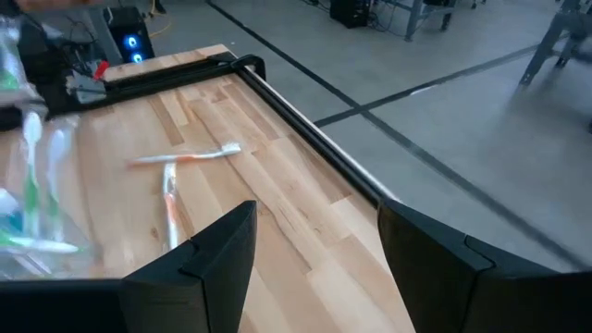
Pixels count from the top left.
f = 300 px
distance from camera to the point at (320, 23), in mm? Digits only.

3424

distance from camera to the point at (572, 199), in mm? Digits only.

1561

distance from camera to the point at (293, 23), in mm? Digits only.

3427

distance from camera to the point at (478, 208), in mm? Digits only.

1499

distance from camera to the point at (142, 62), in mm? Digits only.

762

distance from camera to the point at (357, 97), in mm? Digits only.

2254

